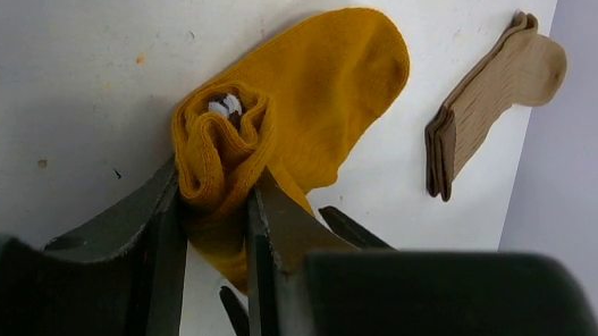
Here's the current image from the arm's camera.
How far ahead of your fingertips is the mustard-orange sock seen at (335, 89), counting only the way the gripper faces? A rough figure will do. Approximately 5 centimeters.
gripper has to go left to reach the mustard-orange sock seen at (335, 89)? No
